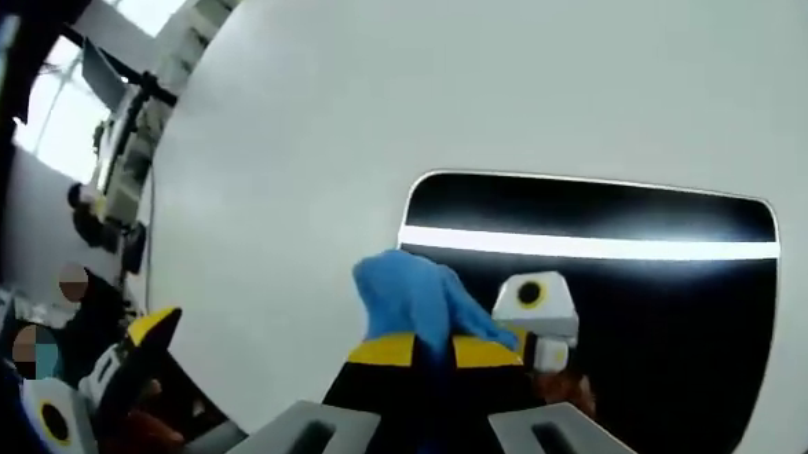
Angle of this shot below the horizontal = 63 deg
